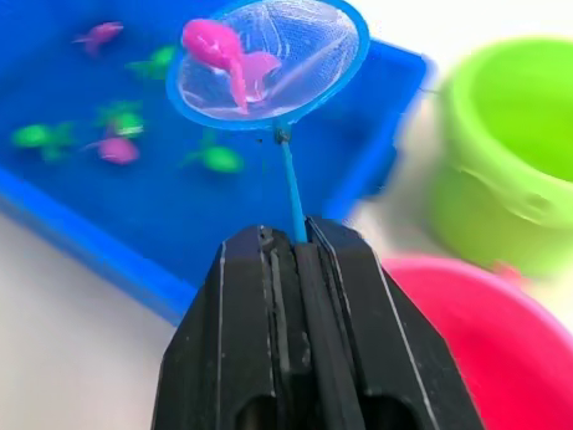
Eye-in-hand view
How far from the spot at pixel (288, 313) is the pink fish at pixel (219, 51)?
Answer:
about 14.6 centimetres
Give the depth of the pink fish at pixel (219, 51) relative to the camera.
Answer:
about 18.7 centimetres
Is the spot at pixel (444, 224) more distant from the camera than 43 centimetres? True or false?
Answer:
false
